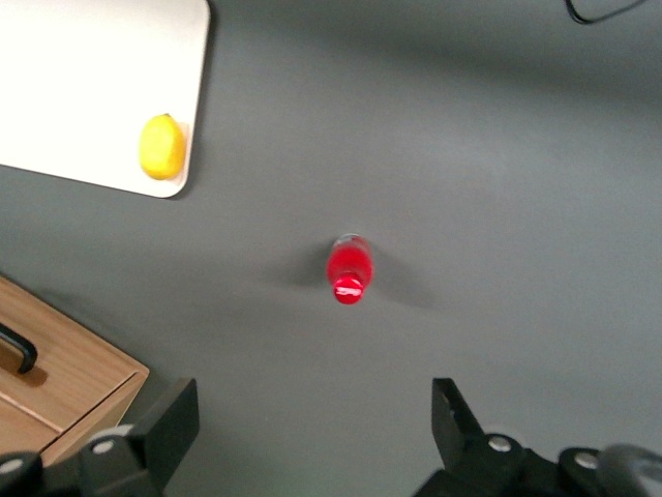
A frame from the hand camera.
End to end, the yellow lemon spans about 8 centimetres.
Along the camera's viewing axis, the matching handle is 45 centimetres out.
A grasp on the yellow lemon requires a jaw opening of about 5 centimetres.
